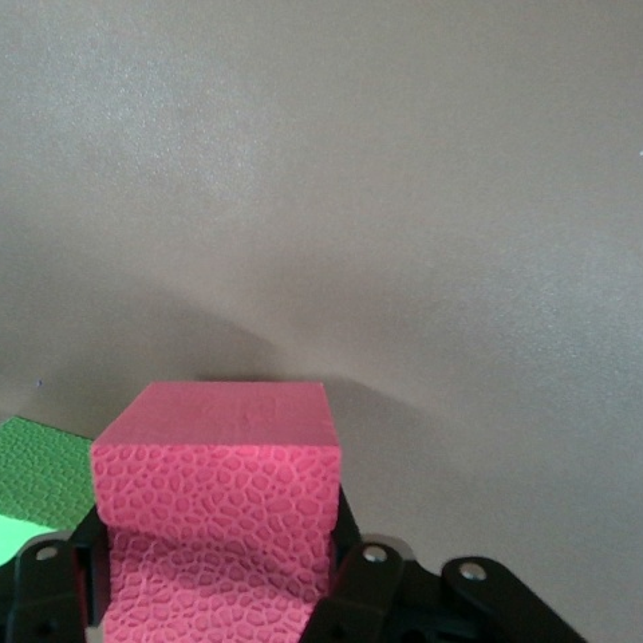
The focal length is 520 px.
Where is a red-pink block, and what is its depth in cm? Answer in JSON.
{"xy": [216, 474], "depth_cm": 12.6}
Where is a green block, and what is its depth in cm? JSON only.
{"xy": [19, 485], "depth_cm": 18.5}
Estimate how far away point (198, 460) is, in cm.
12.6
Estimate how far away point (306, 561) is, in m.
0.129
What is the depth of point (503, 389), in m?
0.200
